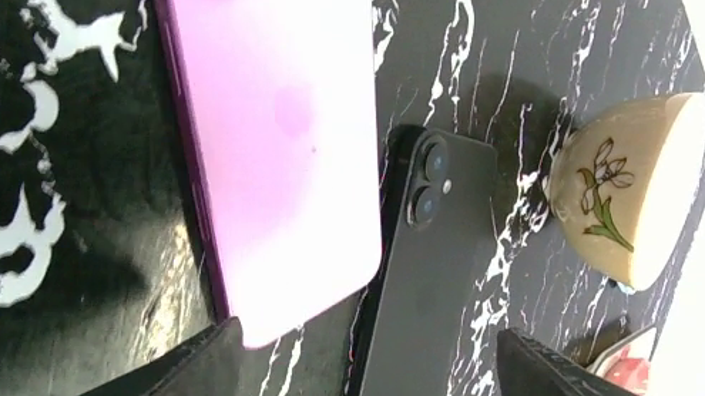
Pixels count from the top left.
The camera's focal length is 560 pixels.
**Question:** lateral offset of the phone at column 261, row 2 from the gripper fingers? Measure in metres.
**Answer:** Roughly 0.030 m left for the phone at column 261, row 2.

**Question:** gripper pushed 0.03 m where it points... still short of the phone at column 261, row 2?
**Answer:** Yes

